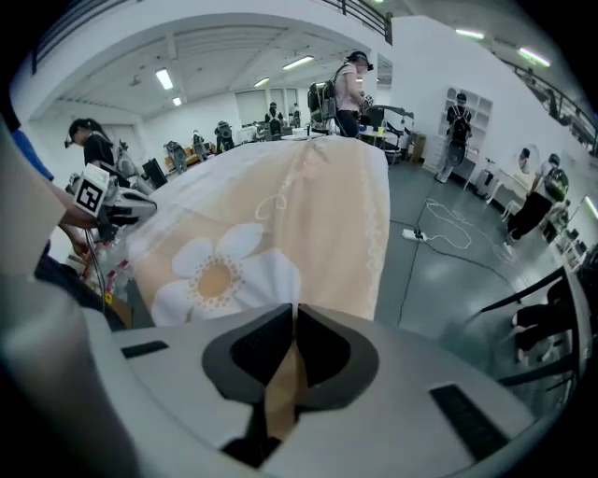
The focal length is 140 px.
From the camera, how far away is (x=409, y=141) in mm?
2217
